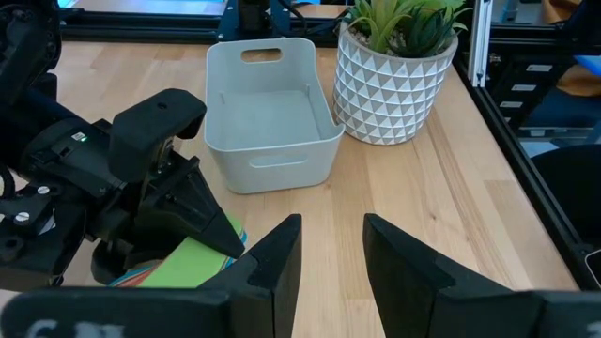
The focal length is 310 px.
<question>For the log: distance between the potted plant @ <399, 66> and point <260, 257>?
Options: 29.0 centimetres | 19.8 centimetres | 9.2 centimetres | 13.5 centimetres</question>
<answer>29.0 centimetres</answer>
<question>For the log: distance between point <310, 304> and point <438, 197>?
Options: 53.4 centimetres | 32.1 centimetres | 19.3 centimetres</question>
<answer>19.3 centimetres</answer>
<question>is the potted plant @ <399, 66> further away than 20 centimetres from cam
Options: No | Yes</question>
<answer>Yes</answer>
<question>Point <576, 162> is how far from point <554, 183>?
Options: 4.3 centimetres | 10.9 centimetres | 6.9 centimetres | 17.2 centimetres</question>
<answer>6.9 centimetres</answer>
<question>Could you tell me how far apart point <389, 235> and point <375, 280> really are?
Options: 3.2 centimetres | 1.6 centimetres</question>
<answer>1.6 centimetres</answer>
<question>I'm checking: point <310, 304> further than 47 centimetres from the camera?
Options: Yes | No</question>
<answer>No</answer>
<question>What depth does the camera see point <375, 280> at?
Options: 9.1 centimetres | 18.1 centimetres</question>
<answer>9.1 centimetres</answer>
